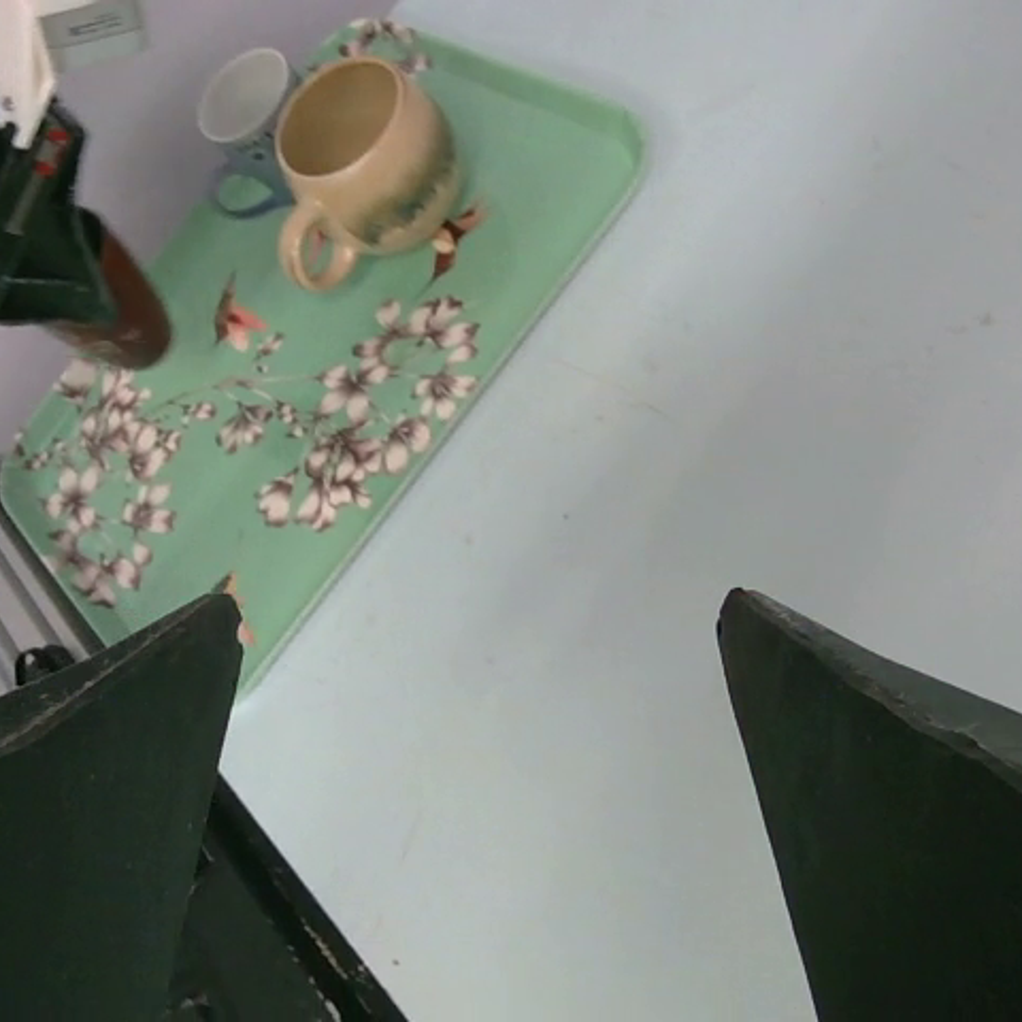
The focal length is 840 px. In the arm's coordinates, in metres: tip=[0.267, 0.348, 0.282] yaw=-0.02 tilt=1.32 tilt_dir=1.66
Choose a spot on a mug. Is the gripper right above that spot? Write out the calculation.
Mug: pixel (386, 179)
Going straight down, the gripper lands at: (724, 765)
Gap right in the picture ≈ -0.131 m
Gap up in the picture ≈ 0.309 m
Picture right, in the arm's axes = (cos(yaw), sin(yaw)) = (cos(-0.02), sin(-0.02)) = (1.000, -0.020)
Picture up, in the arm's axes = (-sin(yaw), cos(yaw)) = (0.020, 1.000)
Move = gap right × picture right + gap up × picture up = -0.131 × (1.000, -0.020) + 0.309 × (0.020, 1.000) = (-0.125, 0.312) m
Goal = tip + move = (0.267, 0.348) + (-0.125, 0.312) = (0.142, 0.660) m
Length of the move = √((-0.125)² + 0.312²) = 0.336 m
Lined up (within 0.02 m)? 0.336 ≥ 0.02, so no
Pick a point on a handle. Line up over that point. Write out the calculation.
Handle: pixel (307, 218)
Going straight down, the gripper lands at: (724, 765)
Gap right in the picture ≈ -0.179 m
Gap up in the picture ≈ 0.298 m
Picture right, in the arm's axes = (cos(yaw), sin(yaw)) = (cos(-0.02), sin(-0.02)) = (1.000, -0.020)
Picture up, in the arm's axes = (-sin(yaw), cos(yaw)) = (0.020, 1.000)
Move = gap right × picture right + gap up × picture up = -0.179 × (1.000, -0.020) + 0.298 × (0.020, 1.000) = (-0.173, 0.302) m
Goal = tip + move = (0.267, 0.348) + (-0.173, 0.302) = (0.094, 0.650) m
Length of the move = √((-0.173)² + 0.302²) = 0.348 m
Lined up to begin with (within 0.02 m)? 0.348 ≥ 0.02, so no
